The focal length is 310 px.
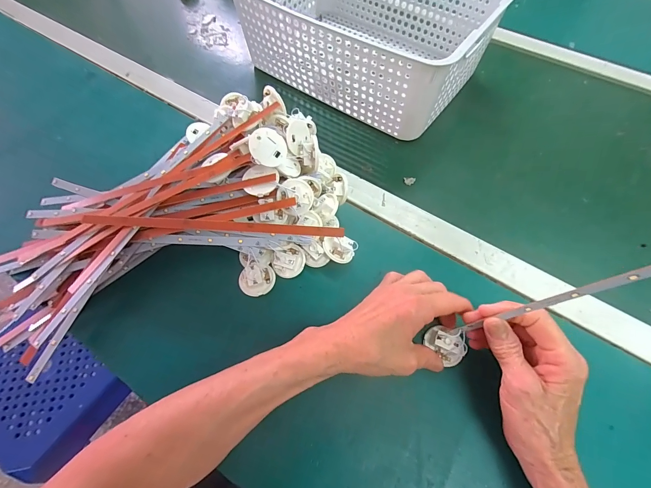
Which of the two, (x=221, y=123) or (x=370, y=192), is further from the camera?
(x=370, y=192)

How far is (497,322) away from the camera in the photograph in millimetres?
256

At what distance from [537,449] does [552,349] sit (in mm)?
73

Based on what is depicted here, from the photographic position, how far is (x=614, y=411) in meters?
0.278

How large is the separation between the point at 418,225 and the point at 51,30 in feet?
2.383

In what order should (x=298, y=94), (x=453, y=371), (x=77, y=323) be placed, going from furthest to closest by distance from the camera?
1. (x=298, y=94)
2. (x=77, y=323)
3. (x=453, y=371)

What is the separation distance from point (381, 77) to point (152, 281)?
361mm

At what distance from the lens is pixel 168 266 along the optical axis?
35.0 cm

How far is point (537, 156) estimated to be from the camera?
0.435 m

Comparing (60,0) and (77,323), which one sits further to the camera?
(60,0)

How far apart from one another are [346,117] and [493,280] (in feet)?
1.013

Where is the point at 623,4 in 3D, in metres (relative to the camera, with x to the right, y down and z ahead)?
(0.641, -0.517, 0.664)

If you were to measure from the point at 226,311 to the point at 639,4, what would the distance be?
3.367ft

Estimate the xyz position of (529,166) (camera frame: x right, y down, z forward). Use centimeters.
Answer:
(28.3, -10.8, 42.7)

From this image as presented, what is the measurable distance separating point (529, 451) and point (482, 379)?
0.069 metres

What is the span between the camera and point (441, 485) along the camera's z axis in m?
0.258

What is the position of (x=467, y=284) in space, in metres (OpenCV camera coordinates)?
(0.159, 0.045, 0.344)

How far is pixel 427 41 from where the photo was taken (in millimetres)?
542

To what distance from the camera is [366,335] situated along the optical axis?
254mm

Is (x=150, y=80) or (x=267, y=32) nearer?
(x=267, y=32)

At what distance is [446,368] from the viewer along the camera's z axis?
0.296 meters

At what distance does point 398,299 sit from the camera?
10.47 inches

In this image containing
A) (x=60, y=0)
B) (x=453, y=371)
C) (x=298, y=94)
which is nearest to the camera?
(x=453, y=371)
